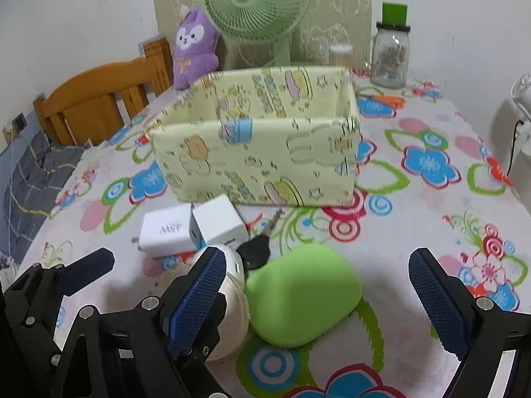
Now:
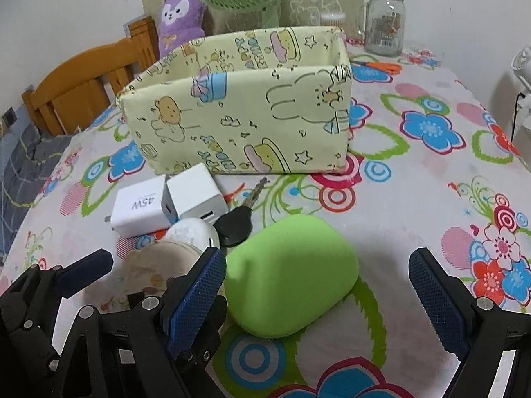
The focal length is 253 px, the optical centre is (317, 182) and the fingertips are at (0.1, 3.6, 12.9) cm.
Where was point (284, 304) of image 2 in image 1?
[297, 318]
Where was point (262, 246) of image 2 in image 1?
[279, 269]
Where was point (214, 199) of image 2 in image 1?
[237, 228]
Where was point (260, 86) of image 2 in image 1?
[282, 134]
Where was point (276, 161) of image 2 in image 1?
[291, 196]
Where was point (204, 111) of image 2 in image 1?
[230, 151]
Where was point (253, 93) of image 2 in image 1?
[275, 140]
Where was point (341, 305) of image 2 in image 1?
[346, 320]
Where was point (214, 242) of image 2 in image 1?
[239, 265]
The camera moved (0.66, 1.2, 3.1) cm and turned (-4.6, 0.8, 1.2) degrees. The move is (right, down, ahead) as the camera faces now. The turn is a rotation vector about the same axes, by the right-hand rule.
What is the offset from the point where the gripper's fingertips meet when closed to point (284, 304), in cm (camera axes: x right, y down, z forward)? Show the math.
In image 1: (297, 318)
Lens distortion: too large to triangulate
Depth by eye: about 13.8 cm
Right of the camera: about -2.0 cm
Down from the camera: about 7.4 cm
From the fingertips = (right, down, depth) - fingertips = (-2.0, 7.4, 13.8) - (0.1, 3.6, 12.9) = (-2.1, 3.8, 0.9) cm
Would the fingertips close on that exact spot? no
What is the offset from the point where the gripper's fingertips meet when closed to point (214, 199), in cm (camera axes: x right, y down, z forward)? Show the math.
In image 1: (237, 228)
Lens distortion: too large to triangulate
Depth by eye: about 18.0 cm
Right of the camera: about -7.8 cm
Down from the camera: about 1.3 cm
From the fingertips = (right, down, depth) - fingertips = (-7.8, 1.3, 18.0) - (0.1, 3.6, 12.9) = (-7.9, -2.3, 5.1) cm
Would the fingertips close on that exact spot? no
